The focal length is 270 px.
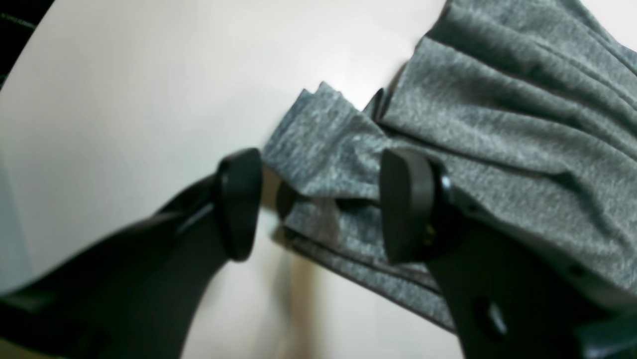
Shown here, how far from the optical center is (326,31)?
0.631 feet

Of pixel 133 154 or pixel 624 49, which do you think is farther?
pixel 624 49

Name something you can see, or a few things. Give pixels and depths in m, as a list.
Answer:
- t-shirt (497, 124): 0.197 m

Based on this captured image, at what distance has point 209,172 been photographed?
0.166 meters

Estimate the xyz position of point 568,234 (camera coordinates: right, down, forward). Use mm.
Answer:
(175, 37, 191)

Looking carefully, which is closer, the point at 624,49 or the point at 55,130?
the point at 55,130

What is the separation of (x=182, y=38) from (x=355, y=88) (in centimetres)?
12.0

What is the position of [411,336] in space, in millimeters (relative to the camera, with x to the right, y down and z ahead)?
(54, 95, 167)

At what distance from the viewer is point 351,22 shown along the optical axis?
196mm

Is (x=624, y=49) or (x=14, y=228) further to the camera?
(x=624, y=49)

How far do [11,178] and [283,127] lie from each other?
0.520 feet

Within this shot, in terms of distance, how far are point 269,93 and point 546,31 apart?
228 millimetres

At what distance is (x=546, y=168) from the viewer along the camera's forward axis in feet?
0.629

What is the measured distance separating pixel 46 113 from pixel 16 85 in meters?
0.026

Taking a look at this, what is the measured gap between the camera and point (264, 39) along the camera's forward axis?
0.185 metres

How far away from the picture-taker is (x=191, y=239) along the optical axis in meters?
0.070

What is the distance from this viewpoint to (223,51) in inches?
7.08

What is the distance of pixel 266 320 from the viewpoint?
158mm
